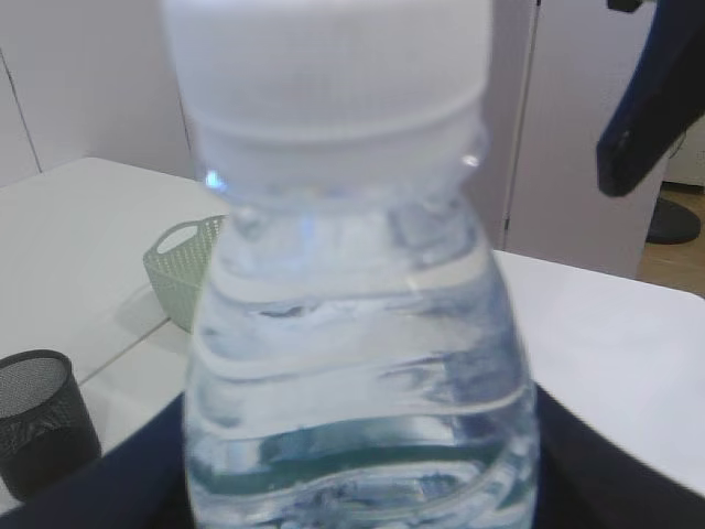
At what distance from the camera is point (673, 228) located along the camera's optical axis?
2.457 metres

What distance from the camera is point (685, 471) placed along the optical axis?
0.482 m

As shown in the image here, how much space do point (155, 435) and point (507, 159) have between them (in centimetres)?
189.3

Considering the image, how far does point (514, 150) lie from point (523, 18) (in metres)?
0.411

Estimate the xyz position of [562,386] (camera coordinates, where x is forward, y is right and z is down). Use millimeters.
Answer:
(576, 221, 148)

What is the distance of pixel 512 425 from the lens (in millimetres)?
88

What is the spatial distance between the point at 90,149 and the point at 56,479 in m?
0.936

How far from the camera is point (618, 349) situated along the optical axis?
0.624 metres

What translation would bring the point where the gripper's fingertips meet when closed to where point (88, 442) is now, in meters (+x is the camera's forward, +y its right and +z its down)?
(0.369, -0.239, 0.144)

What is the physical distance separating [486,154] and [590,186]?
35.4 centimetres

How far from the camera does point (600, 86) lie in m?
1.617

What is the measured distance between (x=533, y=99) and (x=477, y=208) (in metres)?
0.440

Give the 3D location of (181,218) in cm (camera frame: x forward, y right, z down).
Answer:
(93.5, -29.6, -4.8)

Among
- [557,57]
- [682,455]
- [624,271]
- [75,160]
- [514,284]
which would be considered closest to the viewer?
[682,455]

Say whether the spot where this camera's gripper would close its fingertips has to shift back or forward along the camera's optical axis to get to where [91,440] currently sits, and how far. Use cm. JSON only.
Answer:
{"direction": "forward", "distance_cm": 37.7}

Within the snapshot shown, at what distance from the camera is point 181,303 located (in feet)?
2.047

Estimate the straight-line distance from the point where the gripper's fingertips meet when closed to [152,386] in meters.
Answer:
0.531

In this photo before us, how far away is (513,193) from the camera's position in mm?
1908

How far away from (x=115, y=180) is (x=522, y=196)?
52.68 inches

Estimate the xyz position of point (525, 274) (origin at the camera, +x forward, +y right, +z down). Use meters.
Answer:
(0.767, 0.244, 0.040)

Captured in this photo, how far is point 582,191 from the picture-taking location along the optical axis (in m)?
1.783

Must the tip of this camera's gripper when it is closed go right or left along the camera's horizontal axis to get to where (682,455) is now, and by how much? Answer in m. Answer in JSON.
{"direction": "right", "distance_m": 0.297}

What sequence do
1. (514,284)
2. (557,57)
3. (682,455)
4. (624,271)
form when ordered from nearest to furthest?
(682,455) < (514,284) < (557,57) < (624,271)

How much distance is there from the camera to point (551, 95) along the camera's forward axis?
5.576 ft

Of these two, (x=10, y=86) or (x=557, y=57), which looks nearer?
(x=10, y=86)

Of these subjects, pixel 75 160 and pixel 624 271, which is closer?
pixel 75 160

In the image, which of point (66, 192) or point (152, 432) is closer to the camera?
point (152, 432)
